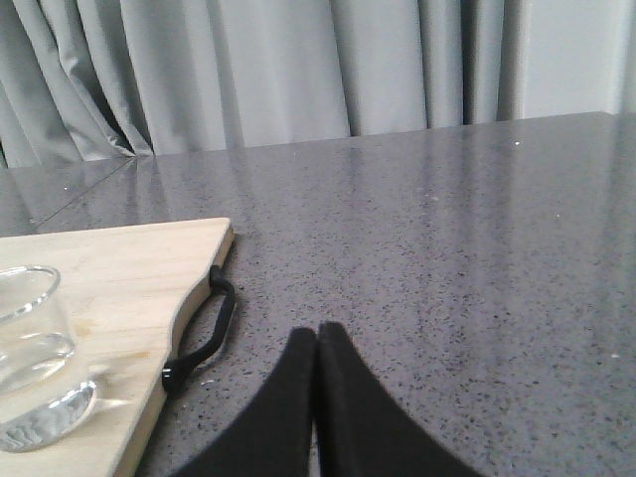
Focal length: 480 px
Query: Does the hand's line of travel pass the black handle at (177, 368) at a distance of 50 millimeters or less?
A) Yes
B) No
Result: B
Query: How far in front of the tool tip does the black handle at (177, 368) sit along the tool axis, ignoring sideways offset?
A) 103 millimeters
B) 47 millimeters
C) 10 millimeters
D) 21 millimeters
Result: A
